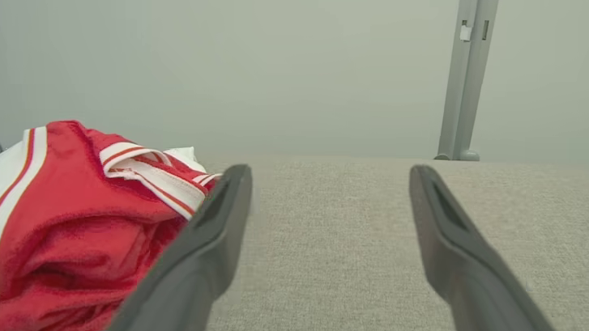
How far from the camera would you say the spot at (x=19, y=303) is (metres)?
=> 0.23 metres
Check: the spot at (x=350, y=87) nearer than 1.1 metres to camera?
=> Yes
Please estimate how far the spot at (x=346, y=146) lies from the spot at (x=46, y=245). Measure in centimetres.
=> 64 centimetres
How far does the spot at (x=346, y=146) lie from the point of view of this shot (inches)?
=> 32 inches
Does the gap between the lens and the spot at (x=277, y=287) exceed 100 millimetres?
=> Yes
